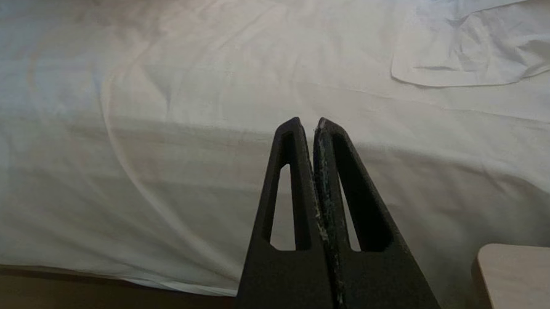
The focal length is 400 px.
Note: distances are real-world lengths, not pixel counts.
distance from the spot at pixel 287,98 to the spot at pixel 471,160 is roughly 17 centimetres
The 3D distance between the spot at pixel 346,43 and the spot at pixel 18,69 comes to 36 centimetres.
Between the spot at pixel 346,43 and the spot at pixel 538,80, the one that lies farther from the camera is the spot at pixel 346,43.
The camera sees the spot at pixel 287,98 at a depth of 38 centimetres.
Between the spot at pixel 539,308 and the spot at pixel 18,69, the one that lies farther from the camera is the spot at pixel 18,69.
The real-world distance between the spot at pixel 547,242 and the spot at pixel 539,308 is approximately 10 centimetres.
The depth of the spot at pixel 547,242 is 35 centimetres.
